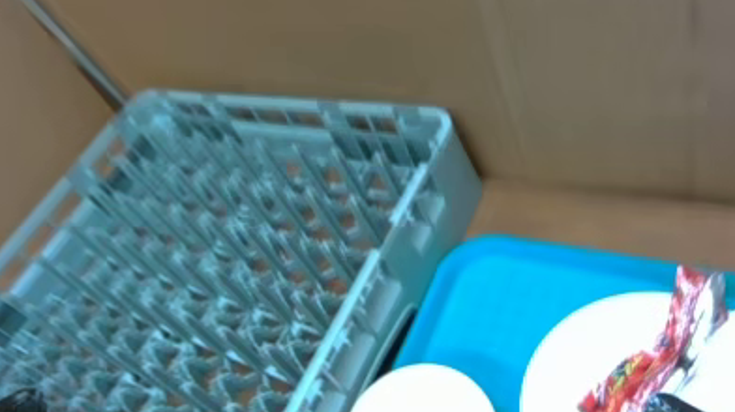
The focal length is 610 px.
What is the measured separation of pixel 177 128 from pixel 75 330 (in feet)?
0.99

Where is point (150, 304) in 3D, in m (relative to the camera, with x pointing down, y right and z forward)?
(0.109, -0.241, 0.667)

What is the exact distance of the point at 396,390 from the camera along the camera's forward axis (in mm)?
479

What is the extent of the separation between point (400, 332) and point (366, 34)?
0.27 metres

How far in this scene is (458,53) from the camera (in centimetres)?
53.3

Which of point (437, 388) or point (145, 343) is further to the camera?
point (145, 343)

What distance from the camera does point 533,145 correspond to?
584mm

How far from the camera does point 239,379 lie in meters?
0.58

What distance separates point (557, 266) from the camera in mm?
546

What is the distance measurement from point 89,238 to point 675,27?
2.258 ft

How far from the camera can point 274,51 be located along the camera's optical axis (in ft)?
2.16

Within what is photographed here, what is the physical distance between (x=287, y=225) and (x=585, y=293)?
12.86 inches

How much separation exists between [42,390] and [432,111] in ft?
1.69

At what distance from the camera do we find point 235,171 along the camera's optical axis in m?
0.76

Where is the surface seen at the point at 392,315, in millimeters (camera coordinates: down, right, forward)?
(94, 21, 525)

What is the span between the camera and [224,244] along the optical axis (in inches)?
27.13

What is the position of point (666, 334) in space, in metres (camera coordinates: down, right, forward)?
(0.090, 0.210, 0.437)

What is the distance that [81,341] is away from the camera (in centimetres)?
68.1

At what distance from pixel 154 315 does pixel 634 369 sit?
47.8 cm

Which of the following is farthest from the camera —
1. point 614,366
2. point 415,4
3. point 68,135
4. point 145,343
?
point 68,135

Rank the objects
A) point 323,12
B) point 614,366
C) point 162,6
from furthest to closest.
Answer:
point 162,6 > point 323,12 > point 614,366

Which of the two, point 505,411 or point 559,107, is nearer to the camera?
point 505,411

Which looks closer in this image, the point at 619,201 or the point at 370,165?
the point at 619,201
